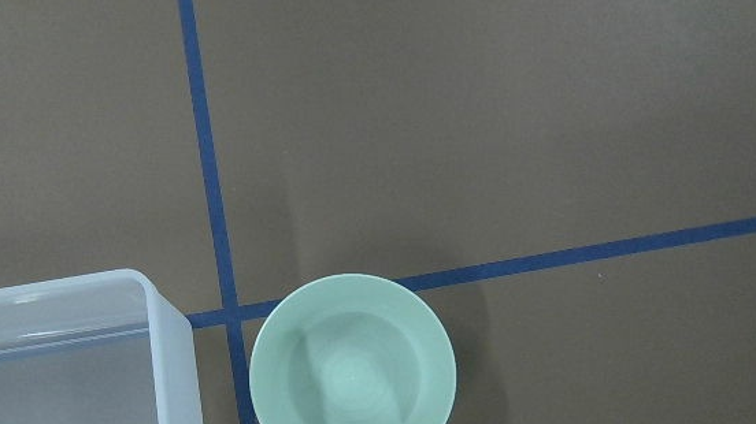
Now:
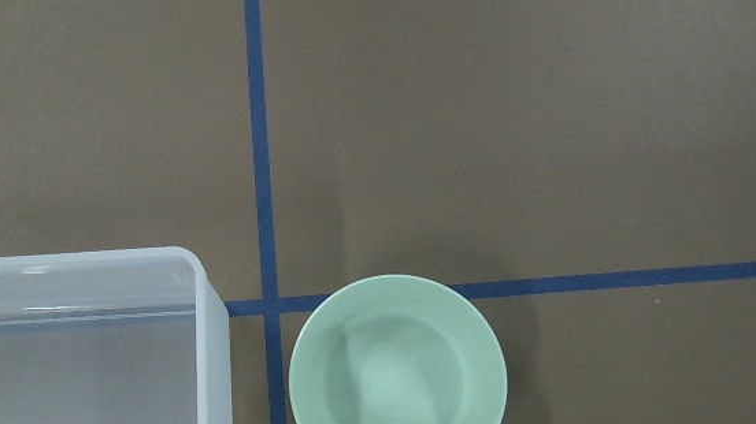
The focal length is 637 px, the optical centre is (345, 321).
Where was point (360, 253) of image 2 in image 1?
[312, 256]
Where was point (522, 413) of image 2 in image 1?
[479, 395]
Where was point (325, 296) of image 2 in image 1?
[279, 301]
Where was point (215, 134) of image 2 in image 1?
[163, 155]
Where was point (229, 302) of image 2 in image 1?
[191, 315]
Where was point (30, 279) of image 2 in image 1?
out of view
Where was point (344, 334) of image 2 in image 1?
[303, 335]
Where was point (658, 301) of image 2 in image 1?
[599, 276]
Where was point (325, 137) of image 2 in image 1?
[268, 147]
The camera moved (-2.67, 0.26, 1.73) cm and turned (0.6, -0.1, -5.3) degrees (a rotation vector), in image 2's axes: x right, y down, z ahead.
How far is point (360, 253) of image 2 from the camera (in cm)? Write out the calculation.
In image 1: (312, 256)
Lens distortion: small
Without the rotation = (312, 256) rotated by (-0.6, 0.1, 5.3) degrees = (319, 260)
Parallax in x = 319 - 360 = -41 px
Pixels from centre = 319 - 345 = -26 px
Depth = (focal length * move right - pixels from centre * move ahead) / parallax = (637 * (-2.67) - (-26) * 1.73) / (-41) = (-1700.79 - (-44.98)) / (-41) = -1655.81 / (-41) = 40.4 cm
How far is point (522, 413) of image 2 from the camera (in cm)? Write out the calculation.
In image 1: (479, 395)
Lens distortion: small
Without the rotation = (479, 395) rotated by (-0.6, 0.1, 5.3) degrees = (473, 414)
Parallax in x = 473 - 522 = -49 px
Pixels from centre = 473 - 345 = 128 px
Depth = (focal length * move right - pixels from centre * move ahead) / parallax = (637 * (-2.67) - 128 * 1.73) / (-49) = (-1700.79 - 221.44) / (-49) = -1922.23 / (-49) = 39.2 cm
